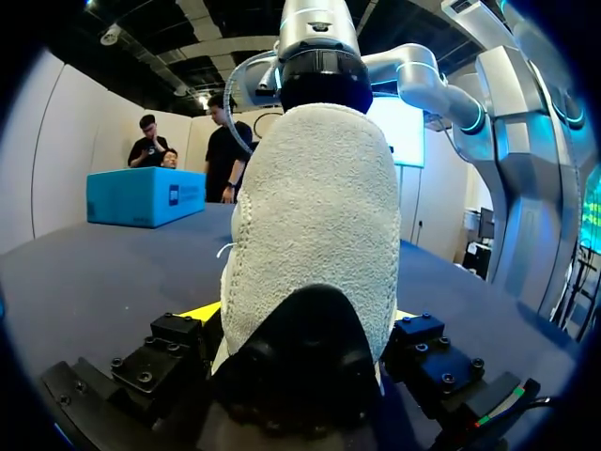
<question>Give the 3D distance separating the spot at [342, 170] and the spot at [198, 321].</question>
<answer>~9.9 centimetres.</answer>
<question>dist the spot at [218, 240] to the spot at [366, 172]?</question>
<answer>~32.6 centimetres.</answer>
<question>How far are the spot at [196, 276] and the spot at [383, 247] from each other?</question>
<answer>~20.1 centimetres.</answer>
<question>From the camera's viewpoint, is the spot at [198, 321] closer in than the spot at [218, 240]? Yes or no?</question>
<answer>Yes.</answer>
